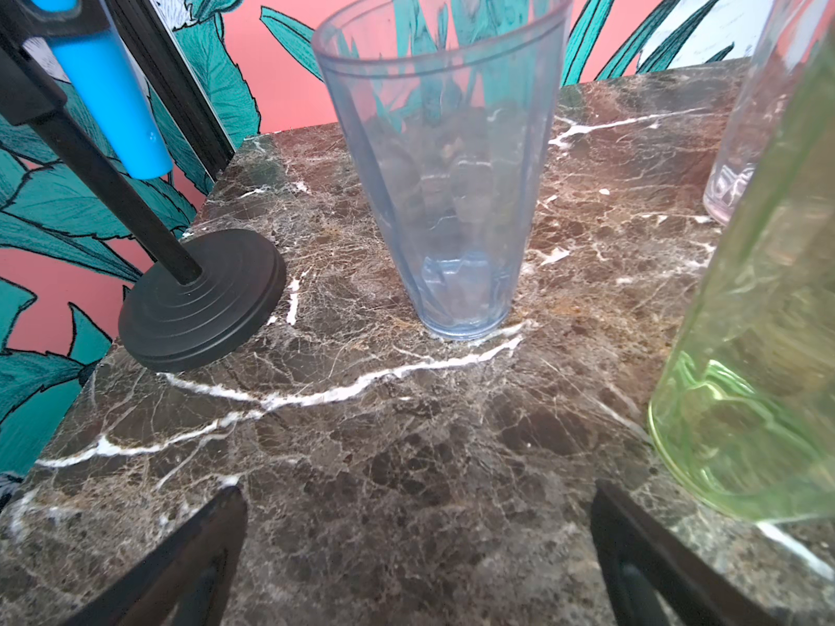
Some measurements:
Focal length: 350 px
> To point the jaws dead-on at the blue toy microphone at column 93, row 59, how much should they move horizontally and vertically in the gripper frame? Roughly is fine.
Left: 14 centimeters / up: 11 centimeters
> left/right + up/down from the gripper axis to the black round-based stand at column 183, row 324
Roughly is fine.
Left: 15 centimeters / down: 2 centimeters
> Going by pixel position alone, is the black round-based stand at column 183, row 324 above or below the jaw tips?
Above
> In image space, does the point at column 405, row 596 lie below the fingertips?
Yes
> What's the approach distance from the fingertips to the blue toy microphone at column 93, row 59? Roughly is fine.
11 centimeters
